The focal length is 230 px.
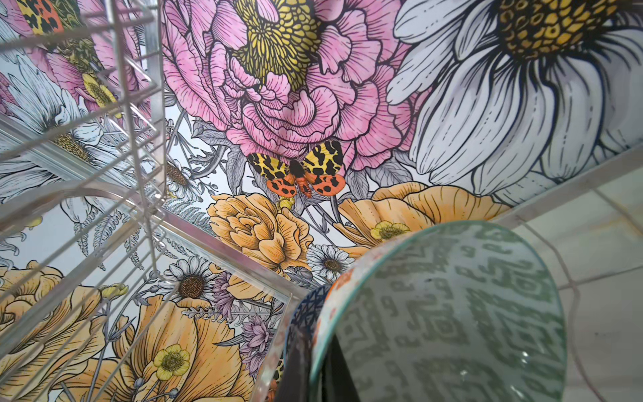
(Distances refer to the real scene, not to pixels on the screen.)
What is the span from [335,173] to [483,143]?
0.167 m

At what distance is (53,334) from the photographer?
1.329ft

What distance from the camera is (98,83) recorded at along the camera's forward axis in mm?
352

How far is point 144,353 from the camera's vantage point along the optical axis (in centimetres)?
44.7

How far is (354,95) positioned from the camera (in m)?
0.237

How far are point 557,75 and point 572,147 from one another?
2.68 inches

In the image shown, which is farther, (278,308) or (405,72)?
(278,308)

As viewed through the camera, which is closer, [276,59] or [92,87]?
[276,59]

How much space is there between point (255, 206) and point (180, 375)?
35.5 centimetres

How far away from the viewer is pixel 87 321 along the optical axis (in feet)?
1.410

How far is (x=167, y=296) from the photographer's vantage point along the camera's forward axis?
506 millimetres

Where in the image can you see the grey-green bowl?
(452, 312)

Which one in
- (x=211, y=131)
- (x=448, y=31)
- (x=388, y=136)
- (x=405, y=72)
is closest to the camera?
(x=448, y=31)

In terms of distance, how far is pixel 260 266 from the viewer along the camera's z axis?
0.260 m

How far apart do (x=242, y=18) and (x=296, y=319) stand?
27.5 cm

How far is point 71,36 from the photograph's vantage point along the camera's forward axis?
306mm

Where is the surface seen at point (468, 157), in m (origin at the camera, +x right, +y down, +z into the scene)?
(0.164, -0.055, 0.240)

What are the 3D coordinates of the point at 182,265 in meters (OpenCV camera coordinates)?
(-0.322, 0.119, 0.547)
